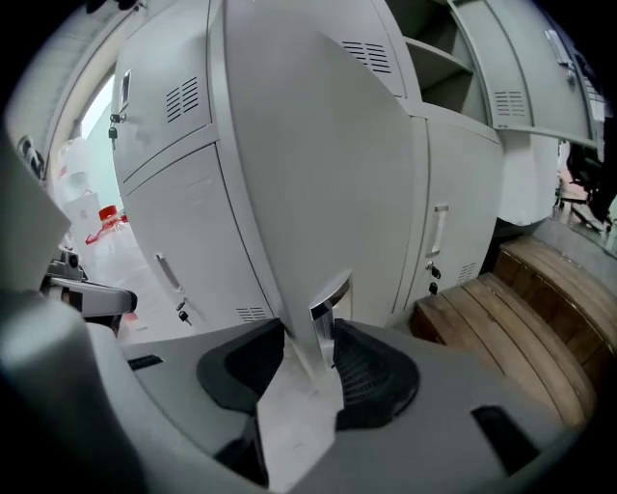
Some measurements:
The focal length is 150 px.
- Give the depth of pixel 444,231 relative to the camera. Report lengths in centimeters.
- 22.9 cm
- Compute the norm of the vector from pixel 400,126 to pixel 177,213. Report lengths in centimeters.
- 38.7 cm
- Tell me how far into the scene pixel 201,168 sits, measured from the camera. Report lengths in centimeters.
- 17.6 cm
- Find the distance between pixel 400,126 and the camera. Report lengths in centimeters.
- 15.4 cm
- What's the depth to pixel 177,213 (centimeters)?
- 20.4 cm
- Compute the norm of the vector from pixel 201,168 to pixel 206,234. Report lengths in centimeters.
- 11.1 cm
